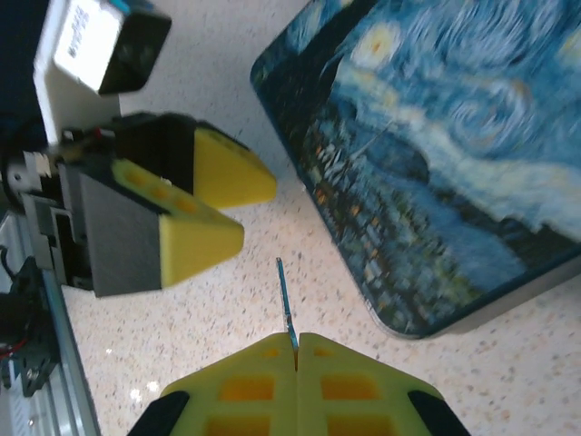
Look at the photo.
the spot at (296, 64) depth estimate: 18.4 cm
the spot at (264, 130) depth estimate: 29.8 cm
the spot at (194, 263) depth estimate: 15.1 cm
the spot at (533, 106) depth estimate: 11.2 cm
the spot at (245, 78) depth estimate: 33.4 cm
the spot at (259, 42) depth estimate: 33.5 cm
